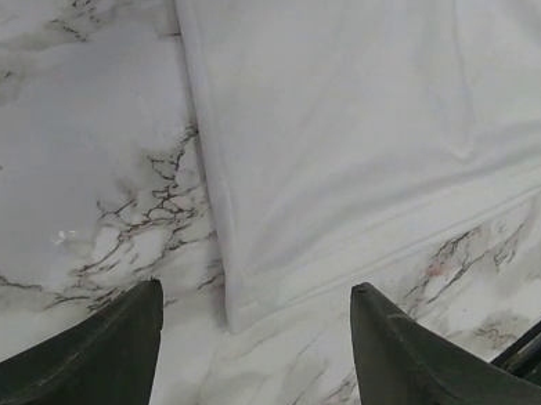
With respect to the gripper tips, the lateral displacement of the thin matt cloth garment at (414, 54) is 6.6 centimeters right.
In this image, the depth of the thin matt cloth garment is roughly 23.6 centimeters.
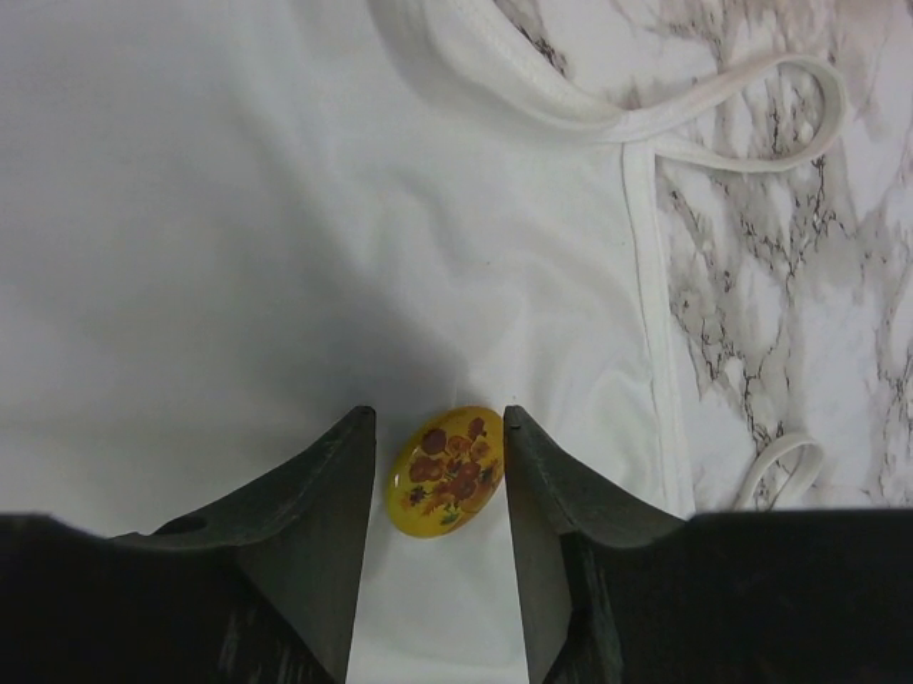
With respect to the gripper tips, the lateral displacement of the thin matt cloth garment at (287, 213) is 3.4 centimeters left.
In this image, the depth of the thin matt cloth garment at (287, 213) is roughly 13.1 centimeters.
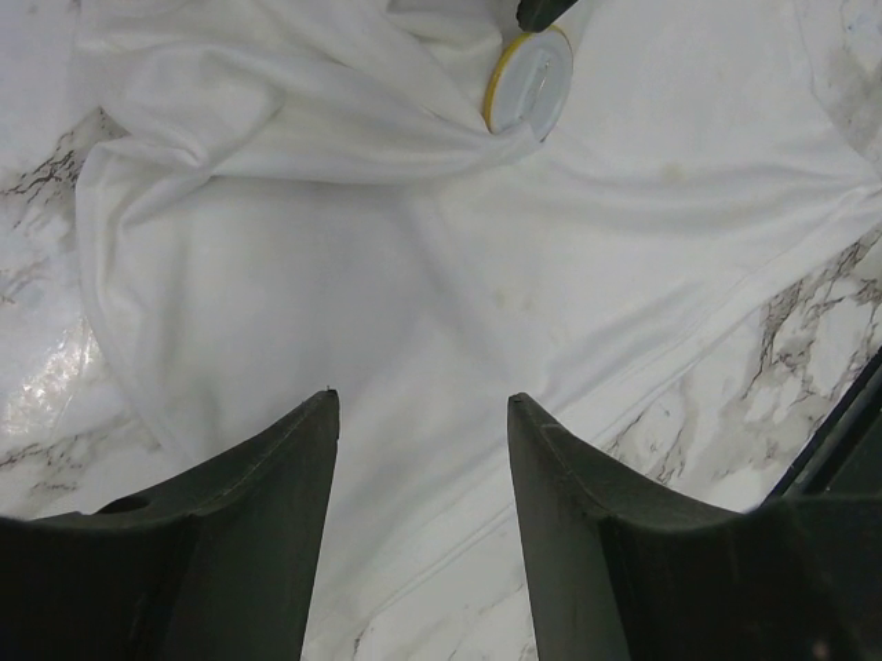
With respect to the gripper tips, the lateral displacement of the thin matt cloth garment at (308, 221) is 4.0 centimeters left.
In this image, the depth of the thin matt cloth garment at (308, 221) is roughly 18.3 centimeters.
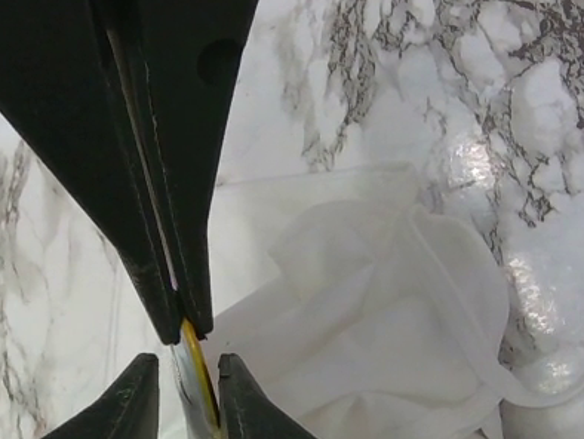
With respect to the gripper tips, the lateral displacement of the thin matt cloth garment at (374, 335) is 6.0 centimeters right.
In this image, the depth of the thin matt cloth garment at (374, 335) is roughly 19.1 centimeters.
